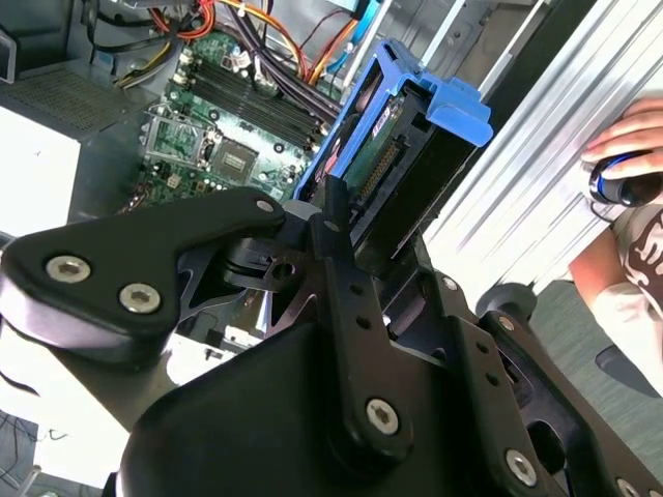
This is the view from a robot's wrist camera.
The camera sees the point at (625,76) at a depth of 40.5 cm.
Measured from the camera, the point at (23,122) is 29.5 cm away.
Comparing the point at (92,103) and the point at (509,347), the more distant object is the point at (92,103).
